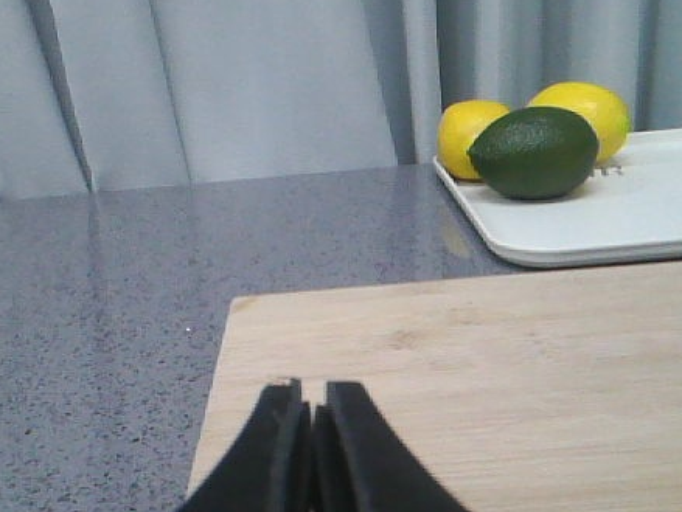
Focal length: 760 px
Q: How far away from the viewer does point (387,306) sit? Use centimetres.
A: About 36.4 centimetres from the camera.
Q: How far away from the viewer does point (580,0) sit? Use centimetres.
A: About 69.1 centimetres from the camera.
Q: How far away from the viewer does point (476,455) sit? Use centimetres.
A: About 24.9 centimetres from the camera.
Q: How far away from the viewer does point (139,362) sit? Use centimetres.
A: About 36.2 centimetres from the camera.
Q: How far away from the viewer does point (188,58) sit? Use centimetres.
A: About 64.4 centimetres from the camera.
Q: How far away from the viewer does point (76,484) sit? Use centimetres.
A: About 27.4 centimetres from the camera.
